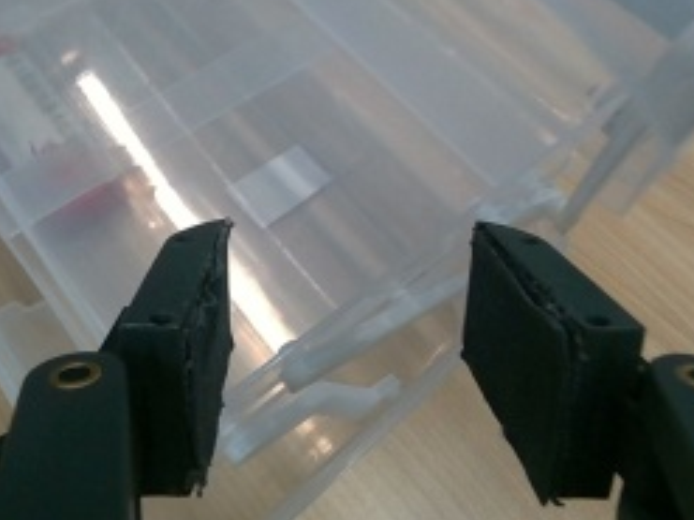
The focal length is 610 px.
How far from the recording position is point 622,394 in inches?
2.94

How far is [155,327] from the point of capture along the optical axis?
2.82 inches

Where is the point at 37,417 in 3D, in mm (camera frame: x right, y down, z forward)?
(-32, 16, 61)

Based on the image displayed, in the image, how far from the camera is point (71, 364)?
0.070 meters

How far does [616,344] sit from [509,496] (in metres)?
0.228

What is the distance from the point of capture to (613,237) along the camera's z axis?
0.349 m

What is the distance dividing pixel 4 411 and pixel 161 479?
0.735 feet

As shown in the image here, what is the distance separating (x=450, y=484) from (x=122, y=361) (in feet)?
0.765

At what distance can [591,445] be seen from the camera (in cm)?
7.5

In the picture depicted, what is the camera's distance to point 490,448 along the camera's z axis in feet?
0.938

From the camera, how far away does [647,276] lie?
1.117 ft

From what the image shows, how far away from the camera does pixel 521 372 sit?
81mm

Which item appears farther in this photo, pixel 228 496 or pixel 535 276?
pixel 228 496

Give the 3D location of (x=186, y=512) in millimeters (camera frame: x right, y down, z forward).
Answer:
(-67, 105, 253)

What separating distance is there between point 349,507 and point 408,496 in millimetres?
26

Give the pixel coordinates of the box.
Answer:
[265, 175]

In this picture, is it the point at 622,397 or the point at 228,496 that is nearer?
the point at 622,397
